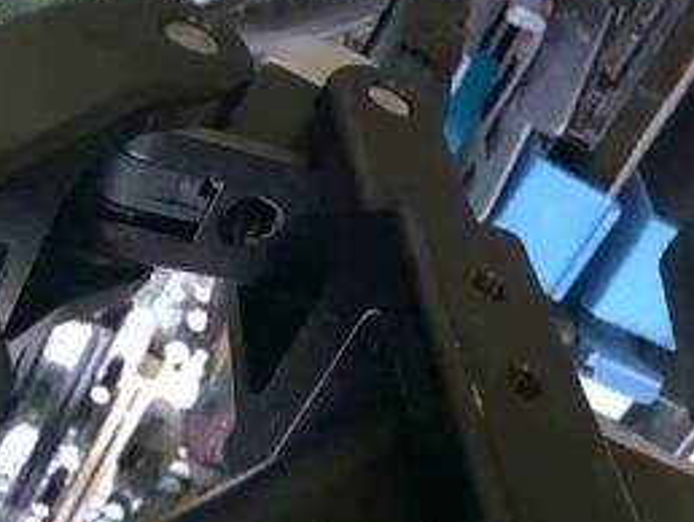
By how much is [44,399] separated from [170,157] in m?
0.320

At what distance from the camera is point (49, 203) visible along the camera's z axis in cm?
9.5

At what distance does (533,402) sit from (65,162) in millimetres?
43

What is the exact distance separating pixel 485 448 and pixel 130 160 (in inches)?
1.83

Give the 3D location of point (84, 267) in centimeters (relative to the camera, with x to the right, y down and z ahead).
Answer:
(-2.4, 0.0, 10.6)

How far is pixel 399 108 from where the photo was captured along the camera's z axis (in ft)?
0.380

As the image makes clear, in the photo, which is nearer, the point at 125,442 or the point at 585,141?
the point at 585,141

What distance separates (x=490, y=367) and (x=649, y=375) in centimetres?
16.3

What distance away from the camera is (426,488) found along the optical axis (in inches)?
3.02

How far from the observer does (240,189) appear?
110 mm

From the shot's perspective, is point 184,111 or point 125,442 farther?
point 125,442

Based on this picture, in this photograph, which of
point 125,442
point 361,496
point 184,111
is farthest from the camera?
point 125,442

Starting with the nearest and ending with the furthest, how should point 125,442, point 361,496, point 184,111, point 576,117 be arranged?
point 361,496, point 184,111, point 576,117, point 125,442

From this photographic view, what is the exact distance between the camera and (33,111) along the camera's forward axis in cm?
9.2

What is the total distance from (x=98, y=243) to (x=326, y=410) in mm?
27

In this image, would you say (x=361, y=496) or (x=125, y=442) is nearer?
(x=361, y=496)

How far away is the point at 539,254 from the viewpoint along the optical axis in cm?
22.4

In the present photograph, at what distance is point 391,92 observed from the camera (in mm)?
118

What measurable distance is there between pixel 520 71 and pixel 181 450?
0.222m

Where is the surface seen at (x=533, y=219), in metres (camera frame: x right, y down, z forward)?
(0.039, -0.009, 0.221)

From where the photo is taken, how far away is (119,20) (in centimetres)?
10.7

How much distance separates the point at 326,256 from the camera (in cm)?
11.3

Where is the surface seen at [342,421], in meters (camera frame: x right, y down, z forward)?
(0.000, 0.014, 0.095)
